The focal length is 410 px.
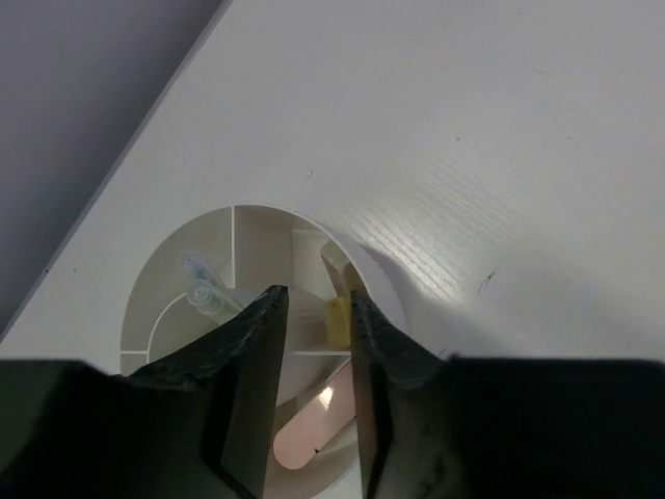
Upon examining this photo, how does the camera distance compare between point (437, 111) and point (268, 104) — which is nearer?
point (437, 111)

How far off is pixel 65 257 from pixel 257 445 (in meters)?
0.365

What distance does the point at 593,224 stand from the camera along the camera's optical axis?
23.5 centimetres

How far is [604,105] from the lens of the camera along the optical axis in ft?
0.788

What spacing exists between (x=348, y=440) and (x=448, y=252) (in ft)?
0.423

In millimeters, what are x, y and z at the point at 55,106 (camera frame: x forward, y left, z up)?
(347, 238, 126)

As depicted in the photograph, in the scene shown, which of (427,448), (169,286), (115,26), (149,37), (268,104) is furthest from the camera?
(149,37)

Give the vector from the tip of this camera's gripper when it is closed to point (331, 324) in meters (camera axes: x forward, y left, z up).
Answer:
(0.039, -0.006, -0.016)

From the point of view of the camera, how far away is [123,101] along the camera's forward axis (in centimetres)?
38.5

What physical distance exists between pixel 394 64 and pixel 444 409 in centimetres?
29.6

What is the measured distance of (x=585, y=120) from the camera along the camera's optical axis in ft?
0.796

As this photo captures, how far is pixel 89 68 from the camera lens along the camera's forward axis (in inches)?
13.69

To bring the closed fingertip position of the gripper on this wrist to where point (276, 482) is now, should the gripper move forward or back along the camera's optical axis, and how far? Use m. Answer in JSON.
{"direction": "forward", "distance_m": 0.046}

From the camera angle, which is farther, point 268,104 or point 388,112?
point 268,104

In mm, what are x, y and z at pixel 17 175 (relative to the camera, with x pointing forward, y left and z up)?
(358, 280, 69)

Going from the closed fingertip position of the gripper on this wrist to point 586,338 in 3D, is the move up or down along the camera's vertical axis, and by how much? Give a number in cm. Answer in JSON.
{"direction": "down", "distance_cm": 3.2}

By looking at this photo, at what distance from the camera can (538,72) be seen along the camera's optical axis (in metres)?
0.255

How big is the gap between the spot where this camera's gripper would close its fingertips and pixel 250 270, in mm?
80

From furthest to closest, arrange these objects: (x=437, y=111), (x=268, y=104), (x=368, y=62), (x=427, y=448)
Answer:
(x=268, y=104)
(x=368, y=62)
(x=437, y=111)
(x=427, y=448)

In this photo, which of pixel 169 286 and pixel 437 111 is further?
pixel 437 111

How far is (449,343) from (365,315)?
0.159m

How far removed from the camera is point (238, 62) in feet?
1.094

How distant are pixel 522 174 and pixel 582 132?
1.62 inches

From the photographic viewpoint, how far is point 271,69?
12.69 inches

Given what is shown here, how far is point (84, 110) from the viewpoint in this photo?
1.201ft

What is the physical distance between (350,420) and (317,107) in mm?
218

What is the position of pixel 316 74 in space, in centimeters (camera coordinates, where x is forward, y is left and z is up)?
(30.8, 1.2, 13.5)
